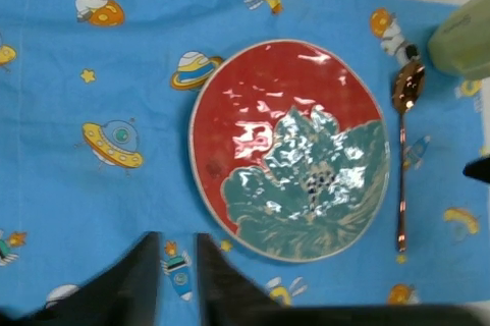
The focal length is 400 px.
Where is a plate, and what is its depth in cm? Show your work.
Position in the image: (288, 134)
Edge pixels: (262, 42), (316, 259)
Size in the image = √((316 − 262)² + (259 − 42)²) = 224 px
Physical size ≈ 21.4 cm
Depth = focal length × physical size ÷ size in the image = 400 × 21.4 ÷ 224 = 38.2 cm
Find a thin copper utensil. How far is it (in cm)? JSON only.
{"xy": [409, 84], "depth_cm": 43.8}
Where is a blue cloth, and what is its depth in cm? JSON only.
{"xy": [64, 75], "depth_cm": 34.1}
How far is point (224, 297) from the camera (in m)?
0.084
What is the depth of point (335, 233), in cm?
39.2
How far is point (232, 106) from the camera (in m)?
0.375
